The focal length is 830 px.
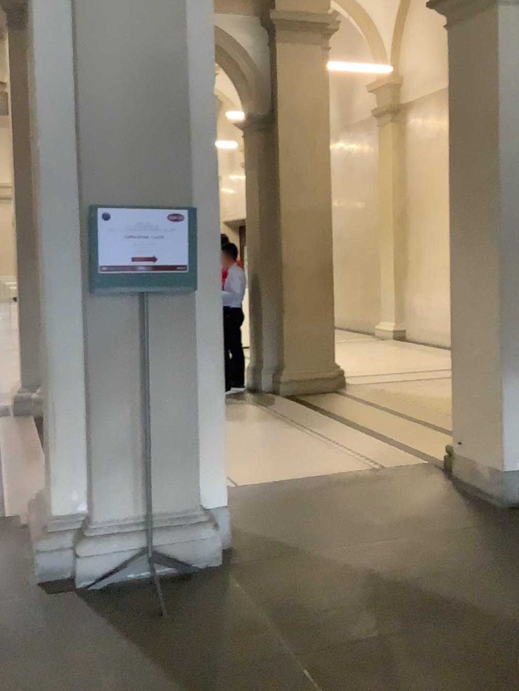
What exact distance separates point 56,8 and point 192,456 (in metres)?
2.36

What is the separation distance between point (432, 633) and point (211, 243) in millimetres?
2105

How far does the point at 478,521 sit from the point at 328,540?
0.90m

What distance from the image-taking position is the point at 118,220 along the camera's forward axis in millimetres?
3801

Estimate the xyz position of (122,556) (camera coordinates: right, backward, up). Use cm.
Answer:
(-66, -411, -102)

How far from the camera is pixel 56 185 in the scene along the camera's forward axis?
4.17 m

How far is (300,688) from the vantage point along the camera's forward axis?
10.0 feet

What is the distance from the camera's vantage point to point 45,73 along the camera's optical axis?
408cm

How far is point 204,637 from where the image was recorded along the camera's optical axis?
3.45 meters

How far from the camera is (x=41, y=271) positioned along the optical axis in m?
4.29

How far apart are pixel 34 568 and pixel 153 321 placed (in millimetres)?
1336

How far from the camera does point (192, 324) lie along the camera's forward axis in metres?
4.22

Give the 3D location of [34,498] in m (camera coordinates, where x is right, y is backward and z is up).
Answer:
(-1.30, -4.93, -0.88)

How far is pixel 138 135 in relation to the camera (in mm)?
4022

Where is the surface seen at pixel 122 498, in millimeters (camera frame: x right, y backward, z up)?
(-675, -4195, -755)

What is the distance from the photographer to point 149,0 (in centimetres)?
397

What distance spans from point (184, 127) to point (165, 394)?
1.35 meters

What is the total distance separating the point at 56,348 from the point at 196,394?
745 mm
